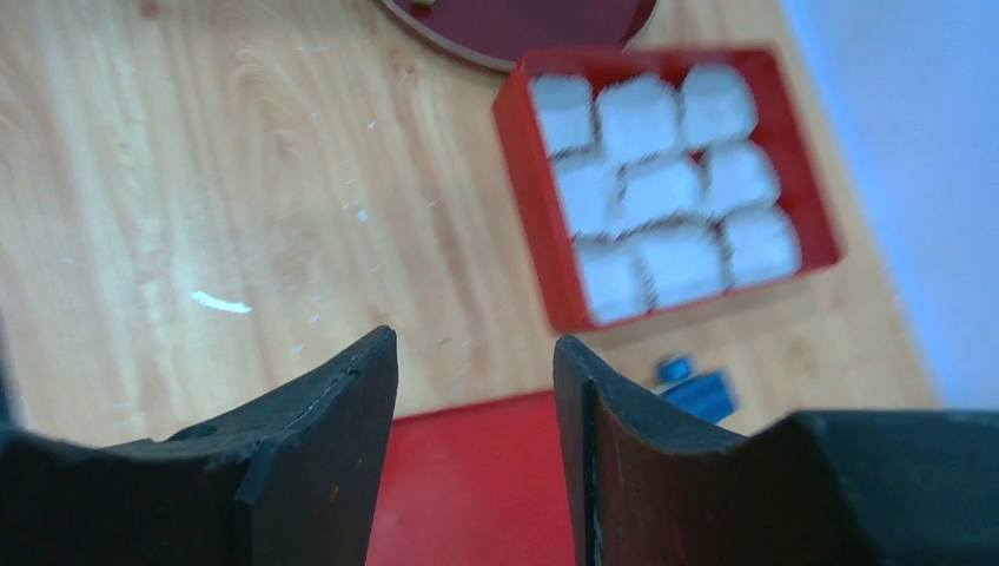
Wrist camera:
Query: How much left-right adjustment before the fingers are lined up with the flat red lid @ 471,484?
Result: Left by 0.9 cm
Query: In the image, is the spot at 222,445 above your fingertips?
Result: No
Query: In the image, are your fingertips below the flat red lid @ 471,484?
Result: No
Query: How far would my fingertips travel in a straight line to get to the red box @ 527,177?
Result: About 24.0 cm
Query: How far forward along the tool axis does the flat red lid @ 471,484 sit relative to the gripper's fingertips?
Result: About 3.1 cm
